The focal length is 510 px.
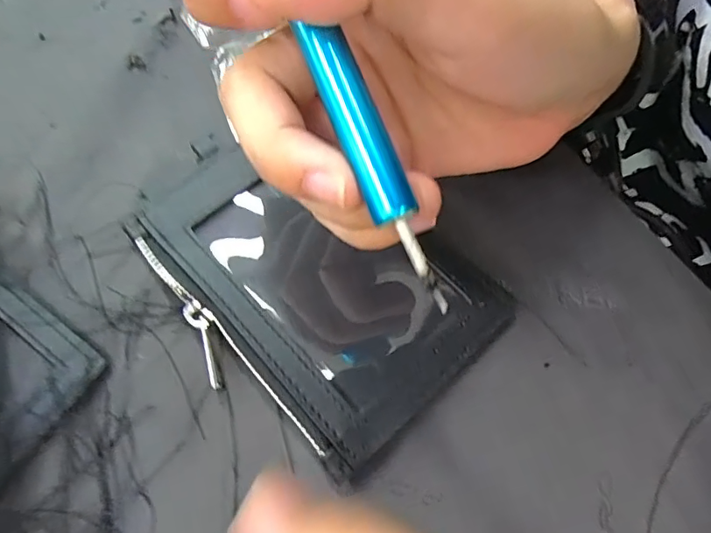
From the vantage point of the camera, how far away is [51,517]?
0.464 feet

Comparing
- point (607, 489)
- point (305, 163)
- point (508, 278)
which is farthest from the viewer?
point (508, 278)

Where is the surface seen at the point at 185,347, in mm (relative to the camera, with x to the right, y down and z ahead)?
(-53, 25, 158)

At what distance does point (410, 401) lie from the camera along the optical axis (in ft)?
0.478

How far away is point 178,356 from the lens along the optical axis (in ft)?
0.515

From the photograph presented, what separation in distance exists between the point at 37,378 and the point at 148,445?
4.1cm

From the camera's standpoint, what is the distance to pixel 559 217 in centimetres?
17.7

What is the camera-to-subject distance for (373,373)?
14.7 centimetres

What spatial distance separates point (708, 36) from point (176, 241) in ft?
0.719

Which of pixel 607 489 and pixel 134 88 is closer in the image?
pixel 607 489

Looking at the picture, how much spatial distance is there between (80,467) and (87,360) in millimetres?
31

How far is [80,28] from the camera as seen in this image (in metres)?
0.221

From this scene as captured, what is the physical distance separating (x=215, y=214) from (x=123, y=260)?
0.117 feet

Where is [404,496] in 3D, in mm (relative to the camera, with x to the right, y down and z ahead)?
(14, 63, 140)

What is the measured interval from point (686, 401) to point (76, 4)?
0.283 m

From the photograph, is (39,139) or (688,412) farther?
(39,139)

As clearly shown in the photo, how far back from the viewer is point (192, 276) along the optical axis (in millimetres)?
158

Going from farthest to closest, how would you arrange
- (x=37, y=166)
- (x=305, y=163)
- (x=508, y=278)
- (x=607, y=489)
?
(x=37, y=166) → (x=508, y=278) → (x=607, y=489) → (x=305, y=163)

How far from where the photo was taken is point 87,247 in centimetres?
17.6

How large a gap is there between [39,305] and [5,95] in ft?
0.334

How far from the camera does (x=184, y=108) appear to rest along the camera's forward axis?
0.649 feet

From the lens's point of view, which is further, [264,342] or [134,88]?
[134,88]

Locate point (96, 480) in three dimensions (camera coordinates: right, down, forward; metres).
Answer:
(-0.074, 0.061, 0.147)
